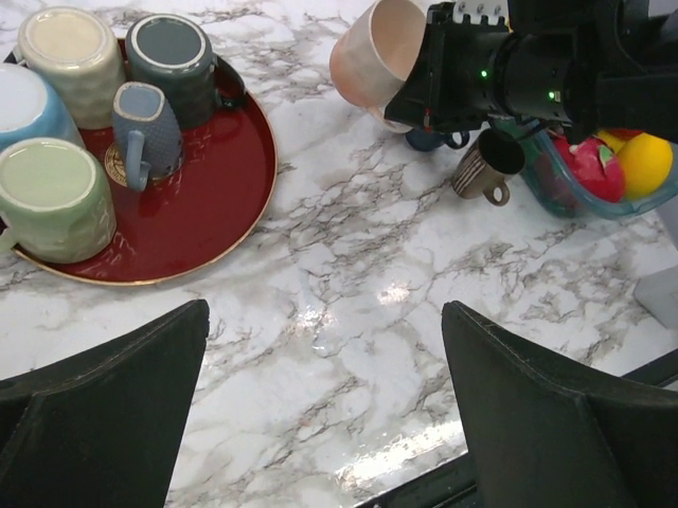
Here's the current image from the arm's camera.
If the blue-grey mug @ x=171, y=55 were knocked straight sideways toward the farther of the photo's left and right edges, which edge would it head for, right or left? Right
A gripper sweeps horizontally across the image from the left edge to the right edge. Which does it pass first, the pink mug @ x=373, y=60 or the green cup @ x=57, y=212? The green cup
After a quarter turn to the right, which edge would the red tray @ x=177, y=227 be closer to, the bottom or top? Top
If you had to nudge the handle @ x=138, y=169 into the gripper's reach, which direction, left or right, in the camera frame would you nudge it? Right
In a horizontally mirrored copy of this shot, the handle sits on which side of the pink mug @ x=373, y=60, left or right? Right
